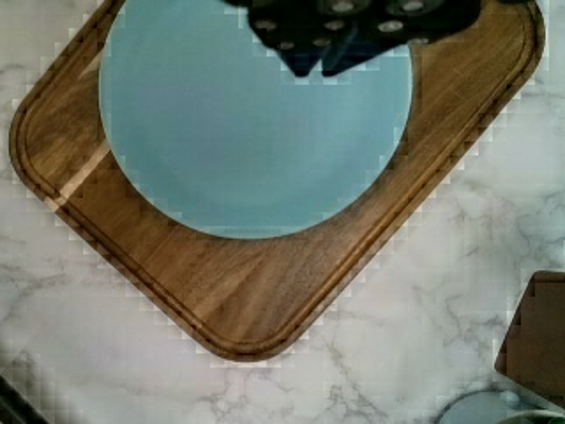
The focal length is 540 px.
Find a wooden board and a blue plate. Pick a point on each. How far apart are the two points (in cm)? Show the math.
Wooden board: at (242, 290), depth ≈ 45.9 cm
Blue plate: at (251, 147), depth ≈ 45.7 cm
Gap in the image plane ≈ 12.1 cm
Depth gap = 45.9 - 45.7 = 0.2 cm
Straight-line distance = √(gap in the image plane² + depth gap²) = √(12.1² + 0.2²) = 12.1 cm
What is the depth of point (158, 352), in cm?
47.2
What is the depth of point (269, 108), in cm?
45.8
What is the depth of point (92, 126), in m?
0.485
